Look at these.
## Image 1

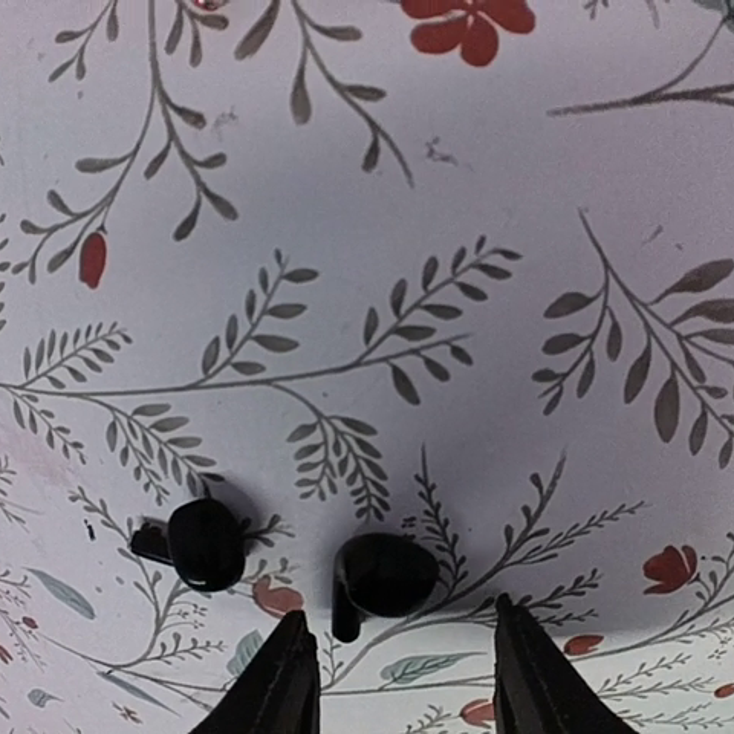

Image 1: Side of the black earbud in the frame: left.
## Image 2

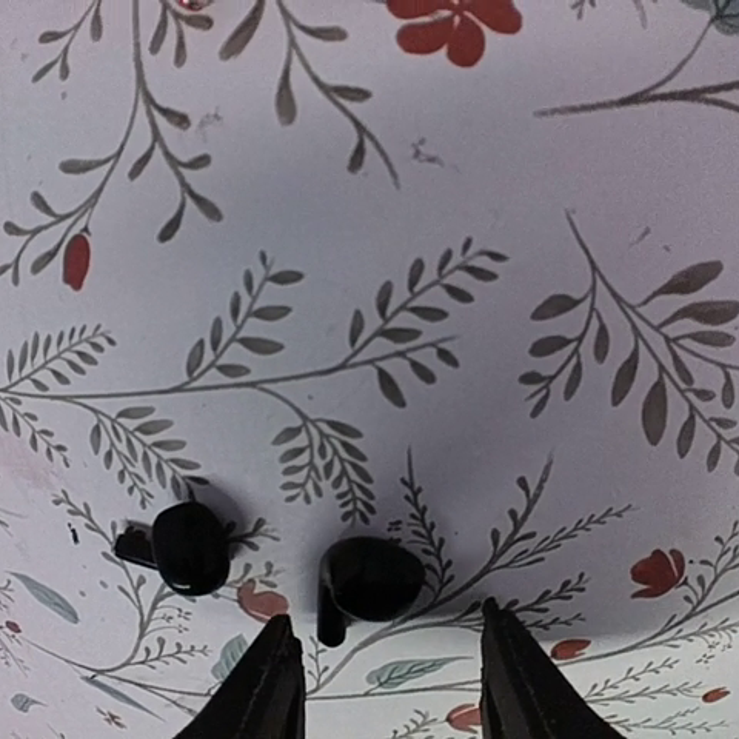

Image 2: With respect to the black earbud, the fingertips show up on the right side of the frame.
